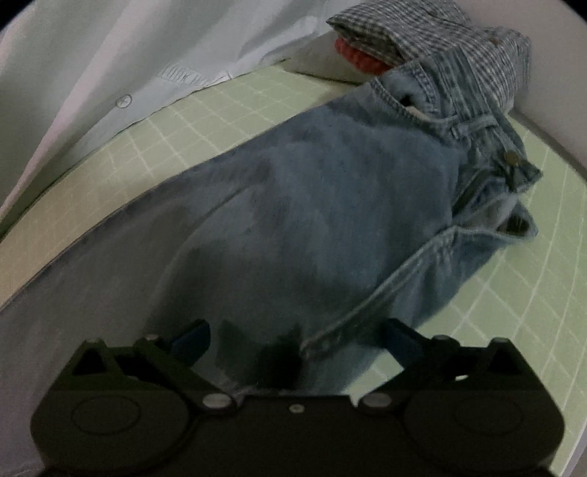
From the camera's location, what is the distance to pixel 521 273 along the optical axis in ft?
0.613

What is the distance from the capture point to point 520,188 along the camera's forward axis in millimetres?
181

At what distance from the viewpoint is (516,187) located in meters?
0.181

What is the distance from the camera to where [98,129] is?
295 mm

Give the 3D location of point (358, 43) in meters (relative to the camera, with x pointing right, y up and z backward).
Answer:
(0.072, 0.257, -0.256)

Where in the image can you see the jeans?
(330, 206)

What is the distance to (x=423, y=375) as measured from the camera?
0.211 ft

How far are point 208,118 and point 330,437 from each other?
362mm

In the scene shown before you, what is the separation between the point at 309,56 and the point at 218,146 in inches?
9.18

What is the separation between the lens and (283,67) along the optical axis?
14.94 inches

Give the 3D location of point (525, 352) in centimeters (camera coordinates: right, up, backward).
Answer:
(18.3, -8.0, -15.4)

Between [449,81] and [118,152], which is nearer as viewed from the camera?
[449,81]

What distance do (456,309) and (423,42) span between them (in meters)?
0.264

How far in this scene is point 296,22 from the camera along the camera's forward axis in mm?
362

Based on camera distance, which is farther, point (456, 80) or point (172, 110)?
point (172, 110)

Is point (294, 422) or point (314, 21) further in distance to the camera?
point (314, 21)

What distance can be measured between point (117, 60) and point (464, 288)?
0.475 meters

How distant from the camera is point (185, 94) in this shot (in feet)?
1.144
